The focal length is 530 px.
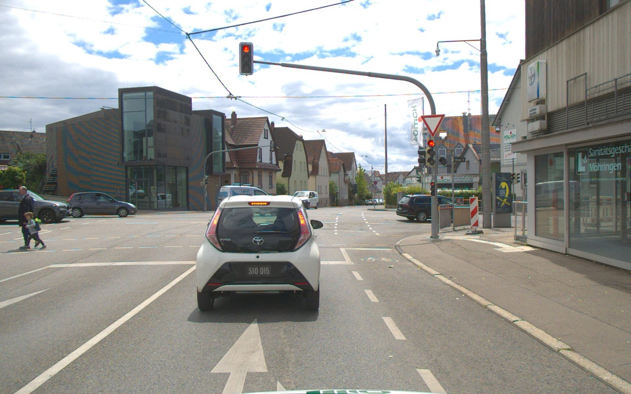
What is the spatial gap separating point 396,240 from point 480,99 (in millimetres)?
10566

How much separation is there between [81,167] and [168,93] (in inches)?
425

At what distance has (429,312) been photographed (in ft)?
22.9

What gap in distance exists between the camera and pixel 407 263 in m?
12.2

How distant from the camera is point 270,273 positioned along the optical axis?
262 inches

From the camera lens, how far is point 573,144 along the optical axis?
448 inches

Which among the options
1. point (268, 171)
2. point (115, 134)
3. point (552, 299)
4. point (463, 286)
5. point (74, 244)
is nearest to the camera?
point (552, 299)

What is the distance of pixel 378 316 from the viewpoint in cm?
662

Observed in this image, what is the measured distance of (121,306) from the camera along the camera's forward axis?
729 centimetres

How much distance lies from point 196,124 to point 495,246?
41407mm

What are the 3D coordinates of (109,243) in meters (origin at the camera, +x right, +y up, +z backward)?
(-6.81, -1.54, -17.16)

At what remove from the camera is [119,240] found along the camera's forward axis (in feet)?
60.1

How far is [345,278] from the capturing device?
950 centimetres

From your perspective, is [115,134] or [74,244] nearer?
[74,244]

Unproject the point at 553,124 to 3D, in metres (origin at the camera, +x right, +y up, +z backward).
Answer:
(5.40, 1.54, -12.29)

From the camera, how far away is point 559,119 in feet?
39.5

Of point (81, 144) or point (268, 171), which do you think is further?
point (268, 171)

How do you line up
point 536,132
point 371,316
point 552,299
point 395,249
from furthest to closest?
point 395,249, point 536,132, point 552,299, point 371,316

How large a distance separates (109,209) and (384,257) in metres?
22.5

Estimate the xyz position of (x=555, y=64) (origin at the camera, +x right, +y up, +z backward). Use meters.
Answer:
(5.26, 2.77, -11.87)

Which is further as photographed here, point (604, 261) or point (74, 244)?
point (74, 244)

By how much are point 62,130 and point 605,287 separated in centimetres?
5290

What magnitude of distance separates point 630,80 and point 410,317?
581cm
